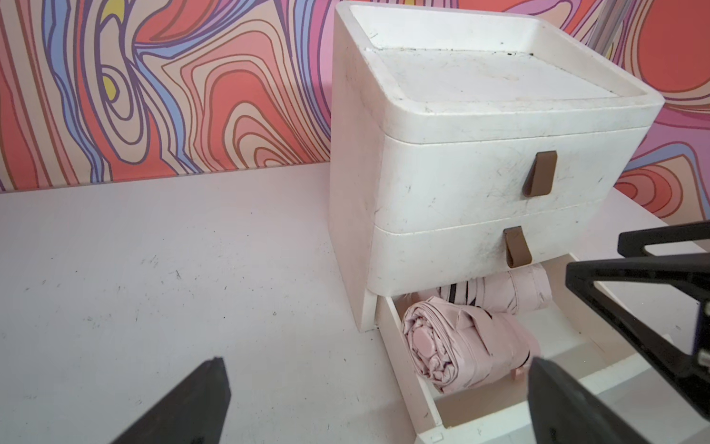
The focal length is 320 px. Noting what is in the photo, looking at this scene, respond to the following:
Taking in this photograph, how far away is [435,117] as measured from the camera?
19.6 cm

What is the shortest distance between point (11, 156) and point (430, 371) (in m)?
0.65

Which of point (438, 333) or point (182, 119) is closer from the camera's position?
point (438, 333)

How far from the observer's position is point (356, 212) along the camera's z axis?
1.024 feet

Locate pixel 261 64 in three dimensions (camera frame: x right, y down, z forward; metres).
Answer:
(-0.152, -0.244, 0.522)

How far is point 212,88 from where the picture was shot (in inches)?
20.53

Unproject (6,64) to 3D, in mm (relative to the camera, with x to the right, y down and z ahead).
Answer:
(-455, -195, 437)

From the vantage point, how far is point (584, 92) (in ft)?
0.93

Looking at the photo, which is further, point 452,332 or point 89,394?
point 89,394

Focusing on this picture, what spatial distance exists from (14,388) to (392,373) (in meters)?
0.34

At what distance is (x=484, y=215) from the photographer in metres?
0.26

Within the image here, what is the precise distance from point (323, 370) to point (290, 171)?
350 mm

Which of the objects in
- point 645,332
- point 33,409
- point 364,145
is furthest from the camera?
point 33,409

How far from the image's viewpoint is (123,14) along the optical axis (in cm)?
43.9

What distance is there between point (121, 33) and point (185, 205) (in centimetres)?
23.8

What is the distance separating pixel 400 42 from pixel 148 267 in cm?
39.2

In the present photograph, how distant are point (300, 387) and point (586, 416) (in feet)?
0.96

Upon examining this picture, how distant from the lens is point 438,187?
232 mm

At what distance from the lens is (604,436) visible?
6.5 cm

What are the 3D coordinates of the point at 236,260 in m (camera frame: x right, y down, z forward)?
(-0.152, 0.045, 0.431)

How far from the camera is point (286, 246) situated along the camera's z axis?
45.3cm

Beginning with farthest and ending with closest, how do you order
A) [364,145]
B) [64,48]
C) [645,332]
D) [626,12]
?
1. [626,12]
2. [64,48]
3. [364,145]
4. [645,332]
